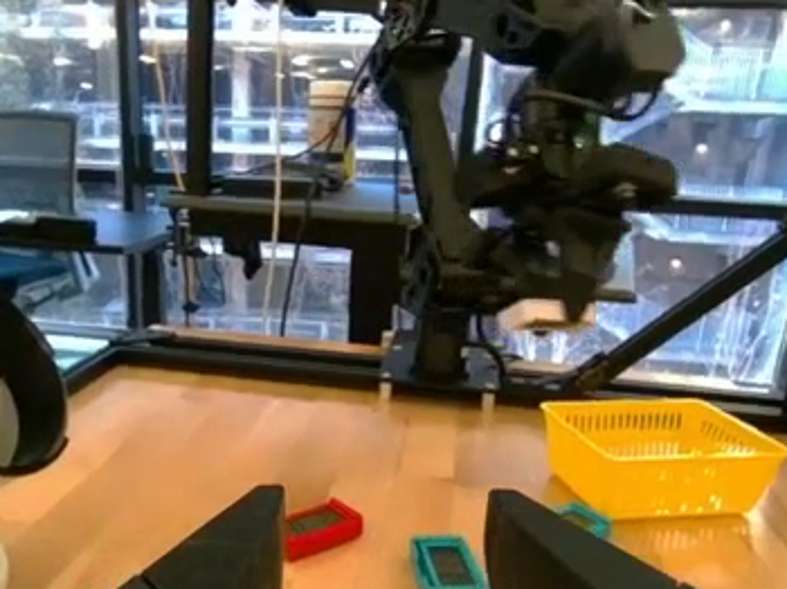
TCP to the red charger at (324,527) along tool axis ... 0.33 m
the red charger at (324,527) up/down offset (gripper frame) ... 0.20 m down
